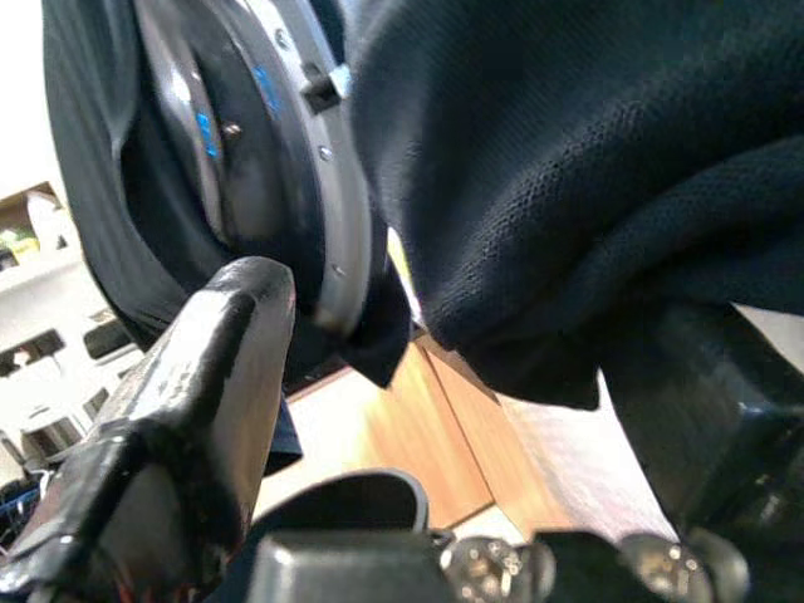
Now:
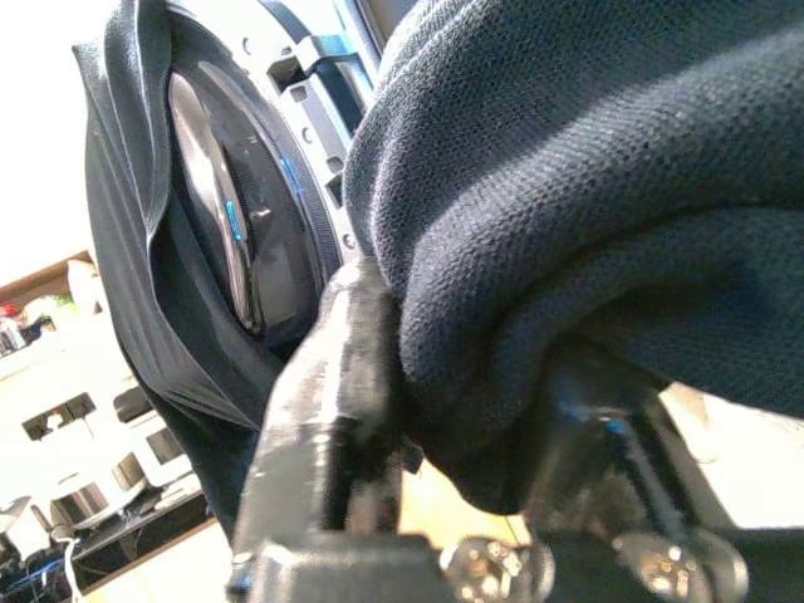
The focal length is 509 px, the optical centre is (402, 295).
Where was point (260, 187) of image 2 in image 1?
[234, 99]
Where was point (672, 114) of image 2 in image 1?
out of view
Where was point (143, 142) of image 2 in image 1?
[106, 41]
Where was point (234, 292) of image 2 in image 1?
[207, 206]
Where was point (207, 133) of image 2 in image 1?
[177, 35]
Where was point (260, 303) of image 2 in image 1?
[234, 218]
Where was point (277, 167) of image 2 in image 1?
[251, 77]
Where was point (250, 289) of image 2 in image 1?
[224, 204]
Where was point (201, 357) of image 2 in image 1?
[174, 273]
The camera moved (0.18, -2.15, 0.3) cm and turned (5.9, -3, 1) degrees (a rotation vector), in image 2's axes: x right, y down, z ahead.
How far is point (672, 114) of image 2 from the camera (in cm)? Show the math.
In image 1: out of view, so can't triangulate
Depth ~ 5.2 cm
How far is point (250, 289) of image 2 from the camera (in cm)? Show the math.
In image 1: (224, 204)
Lens distortion: small
Without the rotation = (224, 204) rotated by (-5.9, 3, -1) degrees = (254, 261)
Shift in y = 261 - 289 = -28 px
Pixels from centre = 261 - 295 = -34 px
Depth = (focal length * move down - pixels from centre * move ahead) / shift = (509 * (-2.15) - (-34) * 0.3) / (-28) = (-1094.35 - (-10.2)) / (-28) = -1084.15 / (-28) = 38.7 cm
